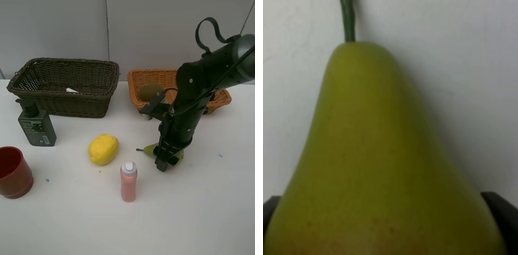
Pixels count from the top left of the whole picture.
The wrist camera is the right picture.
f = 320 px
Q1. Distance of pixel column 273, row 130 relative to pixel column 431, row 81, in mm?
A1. About 62 mm.

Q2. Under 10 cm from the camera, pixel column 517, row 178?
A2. No.

